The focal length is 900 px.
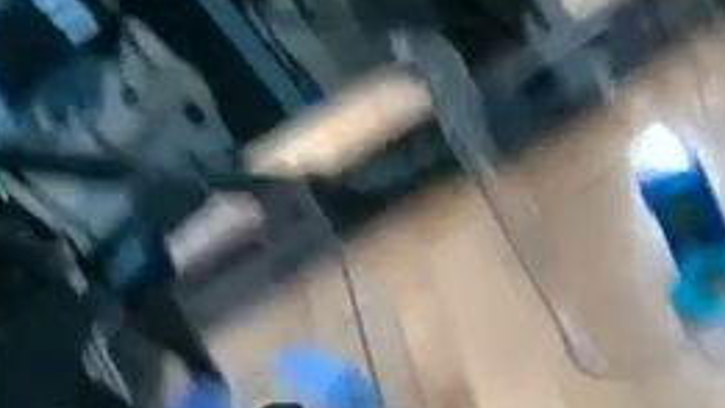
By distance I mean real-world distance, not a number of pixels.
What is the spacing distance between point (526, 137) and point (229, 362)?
27.6 cm

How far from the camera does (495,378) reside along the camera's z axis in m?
0.52

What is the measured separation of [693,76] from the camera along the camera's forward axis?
0.61m

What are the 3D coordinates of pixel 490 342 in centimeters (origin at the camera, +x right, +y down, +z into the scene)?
(7.9, 8.6, 54.6)

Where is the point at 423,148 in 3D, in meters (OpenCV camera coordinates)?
(0.048, -0.041, 0.692)

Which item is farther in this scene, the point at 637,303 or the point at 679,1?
the point at 679,1

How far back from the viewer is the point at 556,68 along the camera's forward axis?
0.65 m

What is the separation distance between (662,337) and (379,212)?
0.27 meters

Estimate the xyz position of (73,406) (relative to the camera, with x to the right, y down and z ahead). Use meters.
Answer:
(-0.127, 0.090, 0.409)

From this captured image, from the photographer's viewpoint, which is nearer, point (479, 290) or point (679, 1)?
point (479, 290)

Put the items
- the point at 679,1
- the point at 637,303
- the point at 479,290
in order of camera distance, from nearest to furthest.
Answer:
the point at 637,303
the point at 479,290
the point at 679,1

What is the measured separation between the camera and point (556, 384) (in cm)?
49.6

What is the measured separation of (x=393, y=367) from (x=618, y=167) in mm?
199

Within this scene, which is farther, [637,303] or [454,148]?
[454,148]

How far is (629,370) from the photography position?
475mm

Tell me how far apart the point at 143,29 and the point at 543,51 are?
146.4cm

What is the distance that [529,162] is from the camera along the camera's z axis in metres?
0.65

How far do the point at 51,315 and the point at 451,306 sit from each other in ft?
0.93

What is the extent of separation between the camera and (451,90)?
26.79 inches

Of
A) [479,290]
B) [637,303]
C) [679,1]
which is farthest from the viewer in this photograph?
[679,1]

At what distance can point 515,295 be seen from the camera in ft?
1.84

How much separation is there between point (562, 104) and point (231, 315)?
29.5 cm

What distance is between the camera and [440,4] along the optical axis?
59.3 cm
